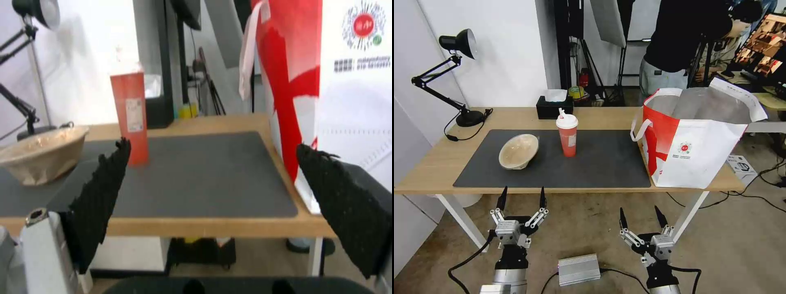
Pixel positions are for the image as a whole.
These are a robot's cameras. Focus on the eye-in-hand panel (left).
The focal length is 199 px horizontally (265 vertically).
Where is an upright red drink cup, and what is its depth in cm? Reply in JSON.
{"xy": [131, 118], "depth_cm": 47.1}
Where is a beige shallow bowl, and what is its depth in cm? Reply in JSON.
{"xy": [41, 153], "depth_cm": 42.0}
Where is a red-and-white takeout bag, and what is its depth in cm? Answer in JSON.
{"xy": [327, 82], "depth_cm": 26.4}
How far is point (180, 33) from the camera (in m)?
1.47
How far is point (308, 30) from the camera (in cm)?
27.3
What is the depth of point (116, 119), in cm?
100.5
